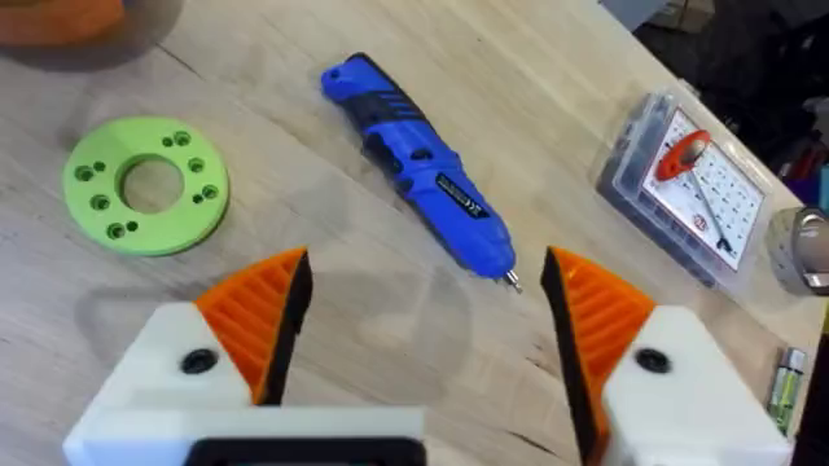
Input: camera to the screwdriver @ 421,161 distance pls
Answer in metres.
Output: I'd estimate 0.350 metres.
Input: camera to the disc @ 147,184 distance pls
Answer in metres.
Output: I'd estimate 0.307 metres.
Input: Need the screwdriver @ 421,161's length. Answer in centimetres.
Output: My estimate is 22.6 centimetres.
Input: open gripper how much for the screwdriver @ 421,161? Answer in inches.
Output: Around 2.1 inches across.
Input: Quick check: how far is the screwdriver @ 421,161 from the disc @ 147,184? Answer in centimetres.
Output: I get 18.4 centimetres.
